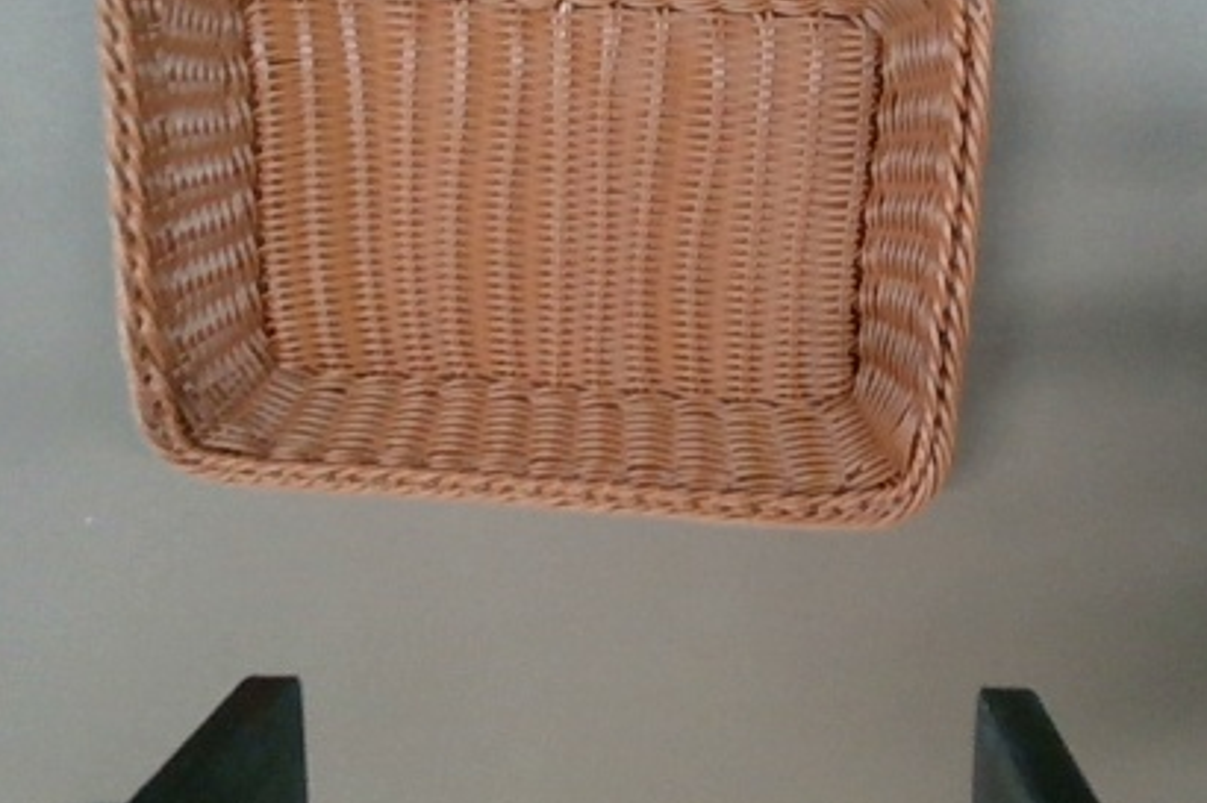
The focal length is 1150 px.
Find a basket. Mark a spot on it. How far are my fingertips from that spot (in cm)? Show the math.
Where the fingertips would meet: at (641, 749), depth ≈ 16.4 cm
Basket: at (557, 201), depth ≈ 50.9 cm
Forward = object depth − fingertip depth = 50.9 − 16.4 = 34.5 cm
Right of the fingertips ≈ -5.9 cm
Down from the fingertips ≈ -11.4 cm
Straight-line distance = √(forward² + right² + down²) = √(34.5² + (-5.9)² + (-11.4)²) = 36.8 cm
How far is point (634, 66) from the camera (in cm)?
49.4
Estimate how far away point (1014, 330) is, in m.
0.516
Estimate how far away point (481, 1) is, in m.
0.490
